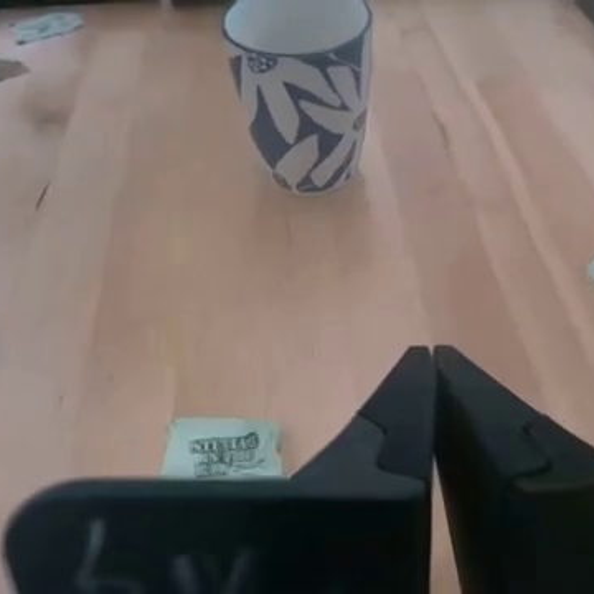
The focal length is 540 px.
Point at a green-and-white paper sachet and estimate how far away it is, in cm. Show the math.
Location: (218, 447)
Endpoints: (167, 447), (278, 447)
Apparent size = 278 - 167 = 111 px
Real size ~ 5.4 cm
Distance from the camera = focal length * real size / apparent size = 540 * 5.4 / 111 = 26.3 cm
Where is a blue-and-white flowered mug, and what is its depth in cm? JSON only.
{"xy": [284, 71], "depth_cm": 28.4}
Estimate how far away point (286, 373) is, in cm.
28.3
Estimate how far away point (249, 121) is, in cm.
32.8
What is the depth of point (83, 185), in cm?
37.1
